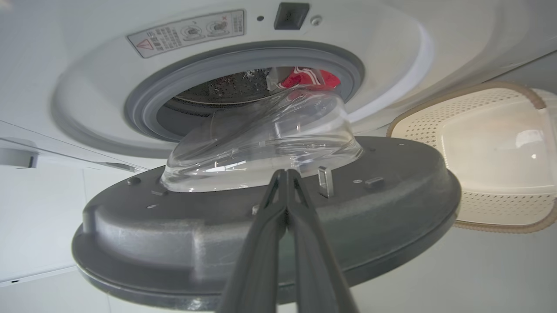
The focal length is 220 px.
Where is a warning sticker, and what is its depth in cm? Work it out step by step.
Pixel: (184, 33)
Opposite edges: (133, 46), (243, 20)
Size in the image = √((243 - 133)² + (46 - 20)²) = 113 px
Actual size ≈ 7.6 cm
Depth = focal length · actual size / size in the image = 220 · 7.6 / 113 = 14.8 cm
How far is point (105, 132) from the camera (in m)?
0.268
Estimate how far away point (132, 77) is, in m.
0.175
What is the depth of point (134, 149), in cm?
34.0
